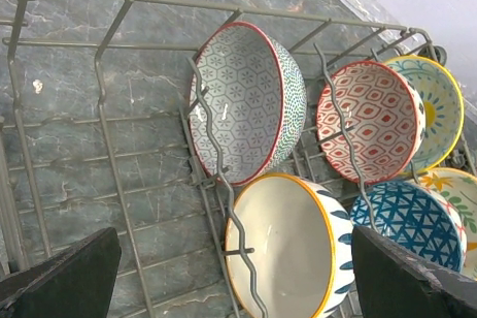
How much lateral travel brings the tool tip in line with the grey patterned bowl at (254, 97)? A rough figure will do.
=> right 16 millimeters
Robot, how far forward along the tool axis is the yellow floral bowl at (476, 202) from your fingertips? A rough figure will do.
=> 161 millimeters
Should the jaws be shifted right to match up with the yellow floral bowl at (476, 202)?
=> yes
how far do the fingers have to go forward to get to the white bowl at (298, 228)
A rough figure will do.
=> 74 millimeters
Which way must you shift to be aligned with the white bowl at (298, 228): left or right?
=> right
